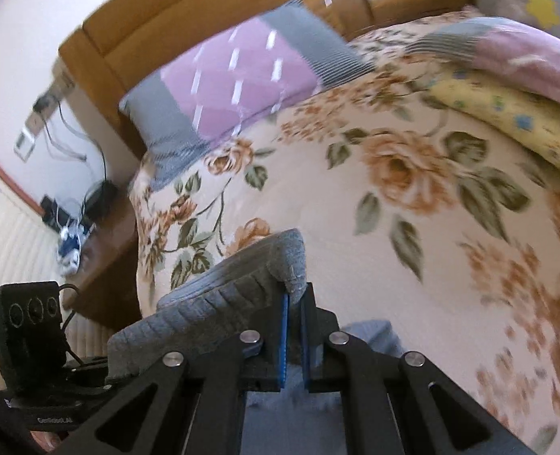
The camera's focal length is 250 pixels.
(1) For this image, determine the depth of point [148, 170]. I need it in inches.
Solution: Roughly 22.9 inches
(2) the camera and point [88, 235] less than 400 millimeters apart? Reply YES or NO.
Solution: NO
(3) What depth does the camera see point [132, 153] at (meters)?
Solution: Roughly 0.685 meters
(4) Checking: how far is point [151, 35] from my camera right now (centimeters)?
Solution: Roughly 47.6 centimeters
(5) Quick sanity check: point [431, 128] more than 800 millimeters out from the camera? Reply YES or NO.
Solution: NO
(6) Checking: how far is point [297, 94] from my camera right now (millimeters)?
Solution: Roughly 530 millimeters
